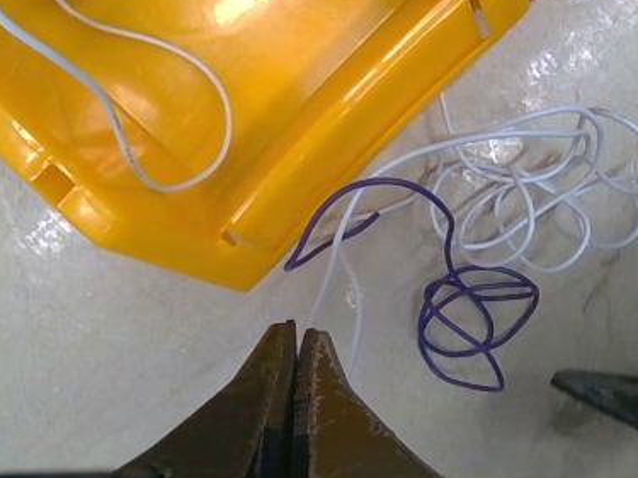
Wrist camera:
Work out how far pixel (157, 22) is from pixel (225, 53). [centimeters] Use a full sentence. From pixel (157, 22) to pixel (225, 53) it is 2 cm.
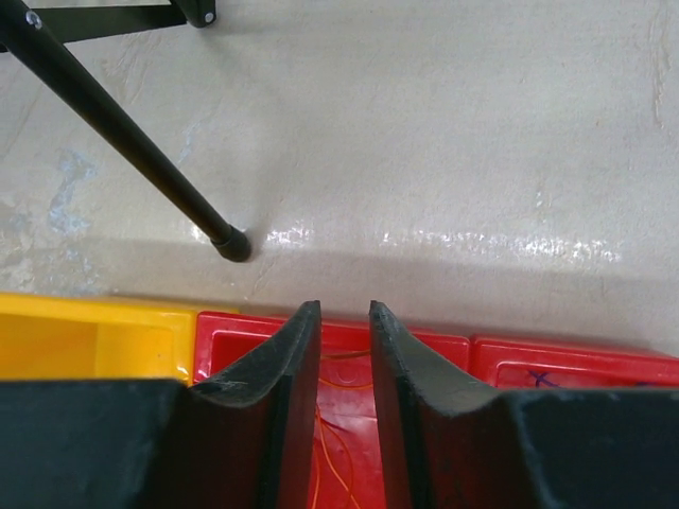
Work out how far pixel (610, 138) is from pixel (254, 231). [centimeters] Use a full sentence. From pixel (610, 138) to pixel (254, 231) it is 22 cm.
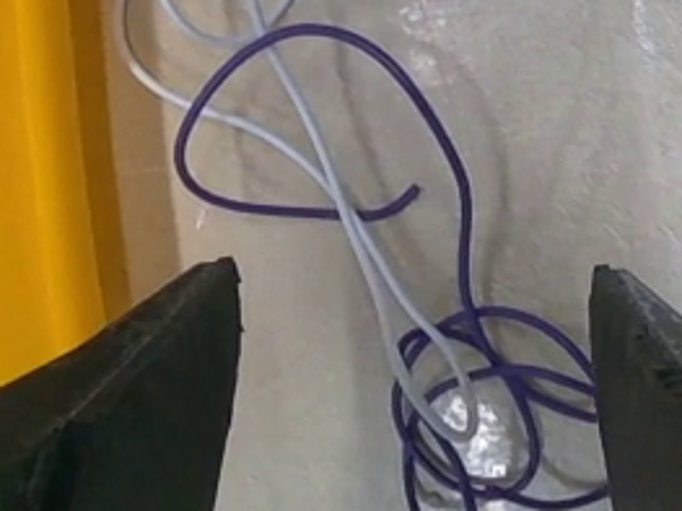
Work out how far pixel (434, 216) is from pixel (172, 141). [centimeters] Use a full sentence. From pixel (434, 216) to pixel (172, 141) it is 5 cm.
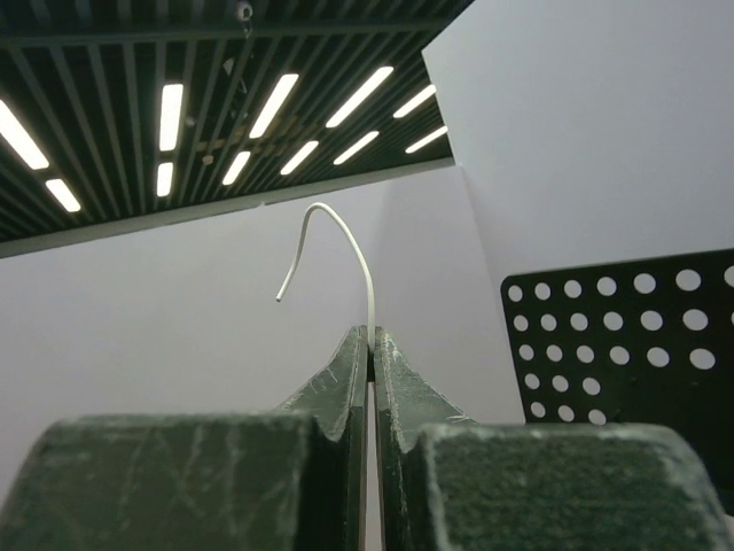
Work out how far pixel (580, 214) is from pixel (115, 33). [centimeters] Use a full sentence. From pixel (580, 214) to pixel (115, 33) it is 213 cm.
